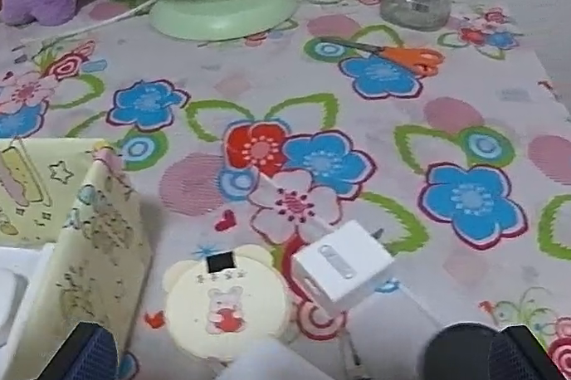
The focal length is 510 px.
Does the small white cube charger come in wider than 12 cm? Write 1 for yes and 0 for no.
=> 0
The yellow printed fabric basket at (107, 230) is fixed in place; which horizontal direction should the small white cube charger be shifted to reach it?
=> left
If the small white cube charger at (344, 271) had to go to where the cream bear-shaped disc at (227, 309) is, what would the move be in the camera's left/right, up/down and forward/back directions? Roughly is fine.
=> left 7 cm / down 2 cm / forward 0 cm
Where is the cream bear-shaped disc vertically in the frame compared to the yellow printed fabric basket at (107, 230), up or down?
=> down
